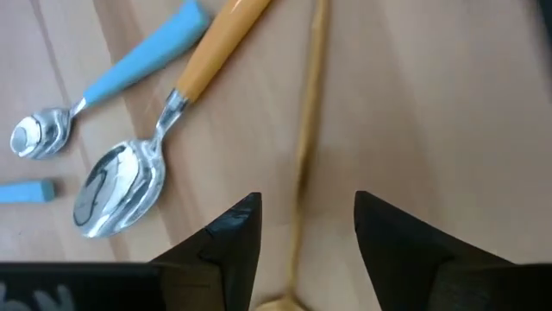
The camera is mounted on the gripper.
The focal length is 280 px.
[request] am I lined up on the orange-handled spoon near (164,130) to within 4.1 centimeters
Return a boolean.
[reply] False
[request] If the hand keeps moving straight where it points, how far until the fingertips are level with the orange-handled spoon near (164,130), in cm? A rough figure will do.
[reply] Roughly 4 centimeters
